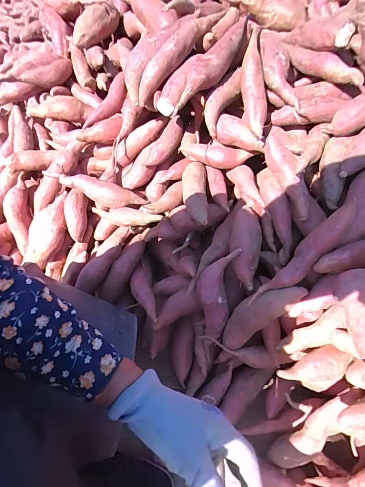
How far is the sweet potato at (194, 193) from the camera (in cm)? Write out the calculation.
Endpoints: (193, 161), (196, 222)
Physical span ≈ 10.9 cm
Span in the image = √((196 - 193)² + (222 - 161)²) = 61 px
Focal length ≈ 290 px
Distance from the camera = focal length × physical span / span in the image = 290 × 10.9 / 61 = 51.8 cm
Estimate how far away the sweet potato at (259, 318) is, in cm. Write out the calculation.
Endpoints: (223, 345), (299, 286)
Physical span ≈ 14.4 cm
Span in the image = √((299 - 223)² + (345 - 286)²) = 96 px
Distance from the camera = focal length × physical span / span in the image = 290 × 14.4 / 96 = 43.5 cm
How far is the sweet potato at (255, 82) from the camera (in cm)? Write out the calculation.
Endpoints: (252, 27), (259, 139)
Physical span ≈ 18.1 cm
Span in the image = √((259 - 252)² + (139 - 27)²) = 112 px
Distance from the camera = focal length × physical span / span in the image = 290 × 18.1 / 112 = 46.9 cm
